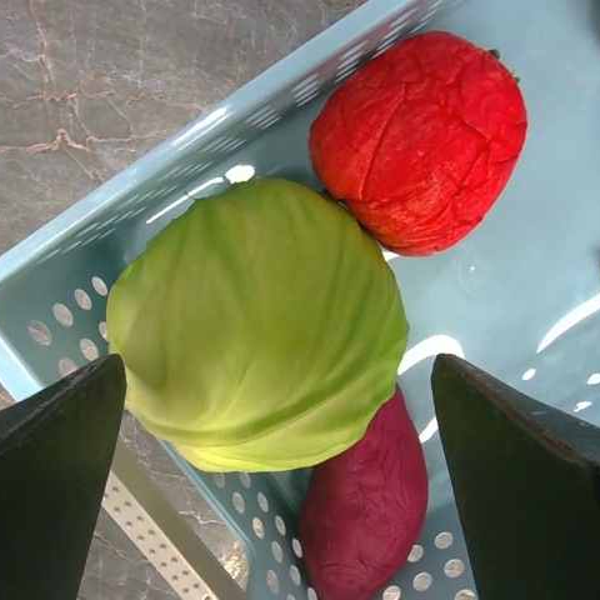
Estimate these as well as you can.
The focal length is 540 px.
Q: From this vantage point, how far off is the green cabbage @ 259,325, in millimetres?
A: 144
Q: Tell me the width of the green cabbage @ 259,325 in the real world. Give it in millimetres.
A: 87
